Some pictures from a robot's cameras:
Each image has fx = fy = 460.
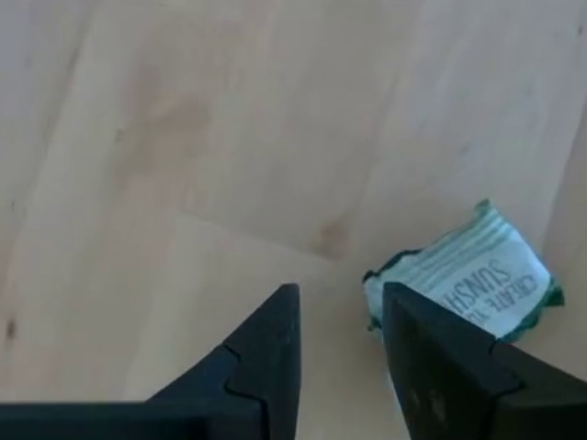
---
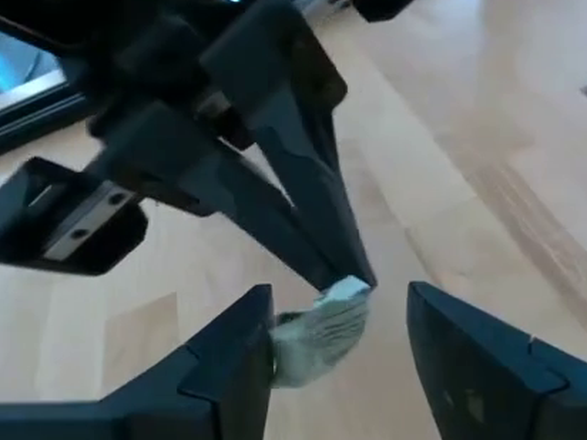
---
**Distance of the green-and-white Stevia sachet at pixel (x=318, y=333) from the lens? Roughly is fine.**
10 cm.

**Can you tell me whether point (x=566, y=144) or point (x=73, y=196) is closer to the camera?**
Point (x=73, y=196).

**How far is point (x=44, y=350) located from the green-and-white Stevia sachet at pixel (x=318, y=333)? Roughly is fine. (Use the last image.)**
25 cm.

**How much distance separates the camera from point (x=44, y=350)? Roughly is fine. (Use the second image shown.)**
28 cm.

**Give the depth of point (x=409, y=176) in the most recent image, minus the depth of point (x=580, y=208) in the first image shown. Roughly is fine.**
17 cm.

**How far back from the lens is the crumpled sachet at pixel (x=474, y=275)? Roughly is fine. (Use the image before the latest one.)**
10 cm.

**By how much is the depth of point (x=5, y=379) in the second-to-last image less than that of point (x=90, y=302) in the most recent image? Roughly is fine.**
17 cm.

